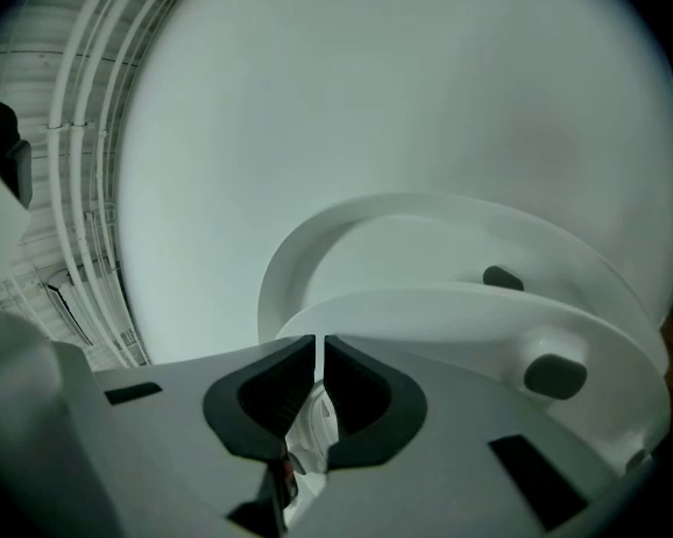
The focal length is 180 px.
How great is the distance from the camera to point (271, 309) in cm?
22.1

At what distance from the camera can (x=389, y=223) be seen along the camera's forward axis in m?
0.161

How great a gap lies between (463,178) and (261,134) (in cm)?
25.1

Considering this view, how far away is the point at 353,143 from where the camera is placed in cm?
16.0

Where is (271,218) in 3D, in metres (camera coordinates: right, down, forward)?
(-0.086, -0.067, 0.217)

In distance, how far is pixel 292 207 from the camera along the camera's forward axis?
20.3 cm

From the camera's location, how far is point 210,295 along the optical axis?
312mm

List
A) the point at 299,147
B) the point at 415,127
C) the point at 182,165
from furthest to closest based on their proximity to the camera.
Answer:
the point at 182,165, the point at 299,147, the point at 415,127

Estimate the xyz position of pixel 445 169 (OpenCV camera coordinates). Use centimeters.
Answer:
(10.7, -9.4, 14.2)

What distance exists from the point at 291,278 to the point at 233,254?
12.6 cm

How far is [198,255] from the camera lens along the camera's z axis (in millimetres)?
300

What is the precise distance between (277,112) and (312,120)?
5.9cm

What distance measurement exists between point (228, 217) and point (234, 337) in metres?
0.232

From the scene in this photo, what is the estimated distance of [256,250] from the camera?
0.788 feet

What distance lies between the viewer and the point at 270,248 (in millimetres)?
229

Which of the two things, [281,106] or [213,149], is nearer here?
[281,106]

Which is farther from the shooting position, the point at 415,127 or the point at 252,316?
the point at 252,316

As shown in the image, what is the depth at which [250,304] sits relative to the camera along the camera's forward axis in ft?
0.882

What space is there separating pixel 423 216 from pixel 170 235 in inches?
20.88

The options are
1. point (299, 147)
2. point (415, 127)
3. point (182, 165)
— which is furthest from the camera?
point (182, 165)

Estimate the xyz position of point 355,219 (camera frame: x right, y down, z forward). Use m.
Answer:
(0.019, -0.049, 0.169)

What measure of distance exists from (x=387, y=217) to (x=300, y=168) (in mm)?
117
